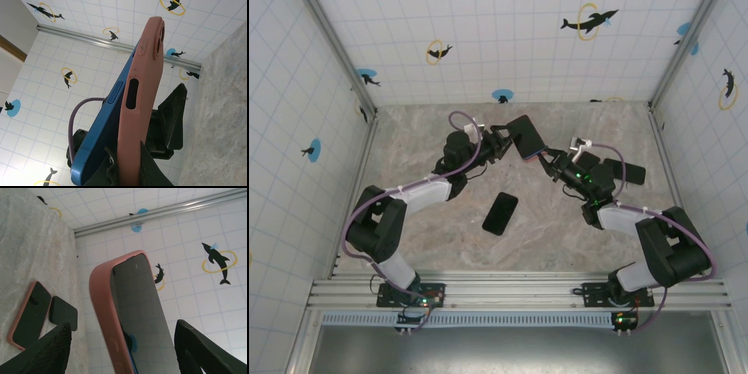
Question: What's the depth to the dark slab located at (x=63, y=313)?
Answer: 19.3 in

Question: What's the depth to the pink-cased phone located at (x=29, y=315)?
Answer: 13.8 in

Question: The gripper needs to line up with the dark slab located at (x=63, y=313); what side-to-side move does that take?
Answer: Left 6.7 in

Question: Would you say the pink-cased phone located at (x=29, y=315) is left or right of the gripper?
Answer: Left

